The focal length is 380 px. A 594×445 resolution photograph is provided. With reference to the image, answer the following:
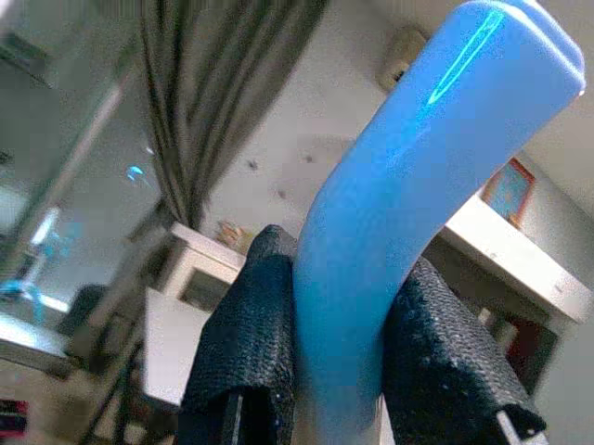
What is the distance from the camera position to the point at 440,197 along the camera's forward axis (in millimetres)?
65

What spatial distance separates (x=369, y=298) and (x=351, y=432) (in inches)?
1.26

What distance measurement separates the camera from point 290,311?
6.8 centimetres

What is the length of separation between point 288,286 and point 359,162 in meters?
0.03

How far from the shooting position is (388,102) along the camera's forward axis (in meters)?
0.07

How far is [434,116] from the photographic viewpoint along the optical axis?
0.06 meters

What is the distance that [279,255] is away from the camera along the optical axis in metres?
0.07

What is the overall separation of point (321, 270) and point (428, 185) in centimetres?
2.4

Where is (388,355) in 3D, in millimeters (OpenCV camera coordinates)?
(16, 23, 65)

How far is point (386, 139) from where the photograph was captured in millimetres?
64

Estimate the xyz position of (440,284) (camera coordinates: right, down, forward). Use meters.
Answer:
(0.026, 0.011, 0.068)

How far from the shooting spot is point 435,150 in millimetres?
63

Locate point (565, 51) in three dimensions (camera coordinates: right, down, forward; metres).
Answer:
(0.045, -0.028, 0.063)

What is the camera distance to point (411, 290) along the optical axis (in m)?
0.07

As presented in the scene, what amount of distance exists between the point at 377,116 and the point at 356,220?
0.02 m

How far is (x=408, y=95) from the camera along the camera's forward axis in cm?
6.4

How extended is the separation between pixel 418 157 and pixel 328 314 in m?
0.03

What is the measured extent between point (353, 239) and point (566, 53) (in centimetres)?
4.7
